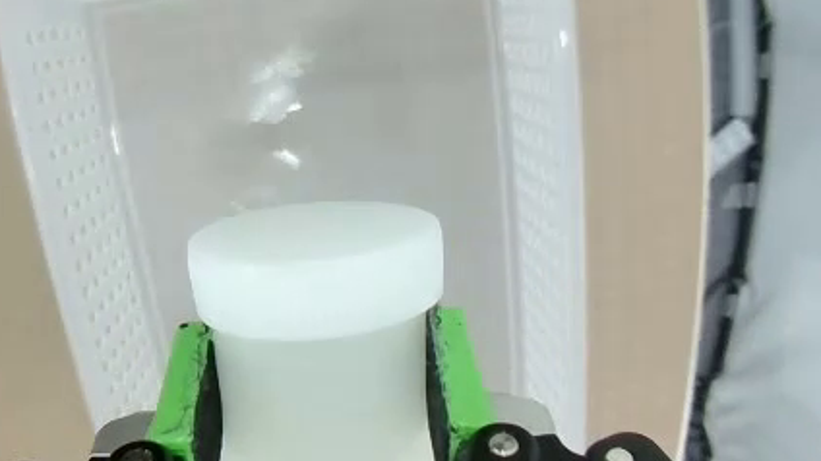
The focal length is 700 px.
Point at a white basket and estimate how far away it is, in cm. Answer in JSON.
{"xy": [171, 61], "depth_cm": 31.8}
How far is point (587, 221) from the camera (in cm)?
33.3
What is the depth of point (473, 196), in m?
0.330
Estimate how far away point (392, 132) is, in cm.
32.4
